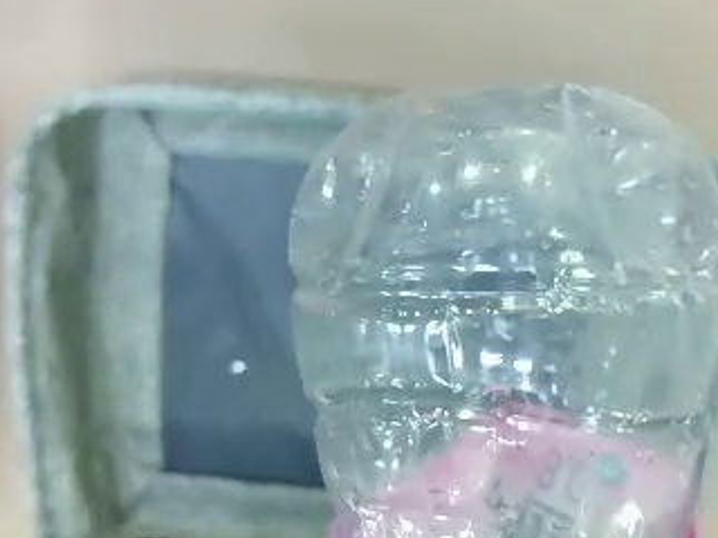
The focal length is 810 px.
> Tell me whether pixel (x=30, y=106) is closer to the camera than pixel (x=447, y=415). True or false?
False
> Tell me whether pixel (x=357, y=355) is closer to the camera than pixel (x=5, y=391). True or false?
True
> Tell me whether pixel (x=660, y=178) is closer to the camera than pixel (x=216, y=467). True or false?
True
